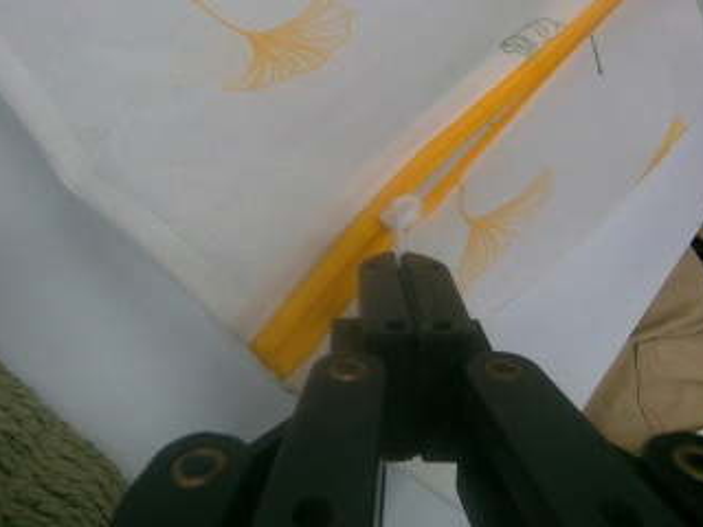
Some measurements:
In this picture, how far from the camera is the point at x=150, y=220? Approximately 16.3 cm
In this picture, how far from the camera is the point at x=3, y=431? Approximately 12.6 cm
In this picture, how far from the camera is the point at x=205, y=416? Approximately 18.0 cm
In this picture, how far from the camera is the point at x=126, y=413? Approximately 17.0 cm
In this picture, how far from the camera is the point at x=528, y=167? Approximately 21.7 cm
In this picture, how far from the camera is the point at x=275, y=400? Approximately 19.2 cm
